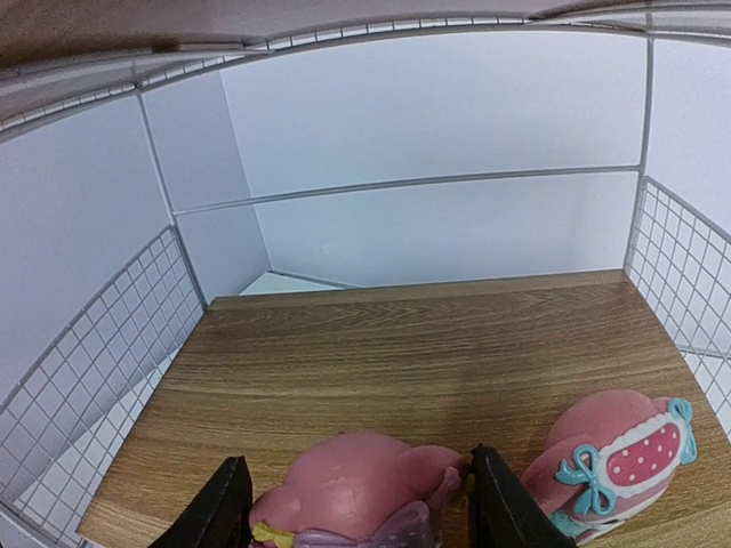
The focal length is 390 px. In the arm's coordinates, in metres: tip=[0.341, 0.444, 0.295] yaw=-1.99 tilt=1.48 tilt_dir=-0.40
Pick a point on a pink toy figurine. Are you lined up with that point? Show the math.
Pink toy figurine: pixel (615, 450)
Where the gripper would land if it went straight down: (355, 475)
Gap right in the picture ≈ 0.065 m
Gap up in the picture ≈ -0.011 m (as if seen from straight overhead; perspective puts the point's pixel above the landing spot)
Picture right, in the arm's axes = (cos(yaw), sin(yaw)) = (cos(-1.99), sin(-1.99)) = (-0.407, -0.913)
Picture up, in the arm's axes = (-sin(yaw), cos(yaw)) = (0.913, -0.407)
Move = gap right × picture right + gap up × picture up = 0.065 × (-0.407, -0.913) + (-0.011) × (0.913, -0.407) = (-0.036, -0.055) m
Goal = tip + move = (0.341, 0.444) + (-0.036, -0.055) = (0.305, 0.389) m
Distance to move = √((-0.036)² + (-0.055)²) = 0.066 m
Lined up (within 0.02 m)? 0.066 ≥ 0.02, so no
